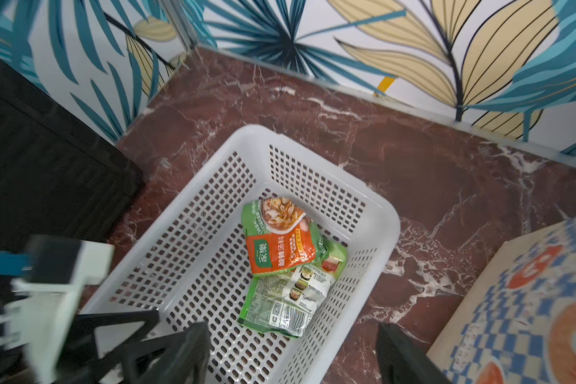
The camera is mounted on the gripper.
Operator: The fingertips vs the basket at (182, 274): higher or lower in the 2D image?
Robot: lower
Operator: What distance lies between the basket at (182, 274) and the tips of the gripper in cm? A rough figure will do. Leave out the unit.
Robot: 34
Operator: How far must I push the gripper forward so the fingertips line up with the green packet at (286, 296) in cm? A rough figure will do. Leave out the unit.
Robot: 19
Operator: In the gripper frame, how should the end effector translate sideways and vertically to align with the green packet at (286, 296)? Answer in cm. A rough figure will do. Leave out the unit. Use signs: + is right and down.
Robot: -1, 19
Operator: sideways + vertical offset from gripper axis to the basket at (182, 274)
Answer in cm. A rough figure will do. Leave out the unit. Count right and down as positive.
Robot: -17, 19
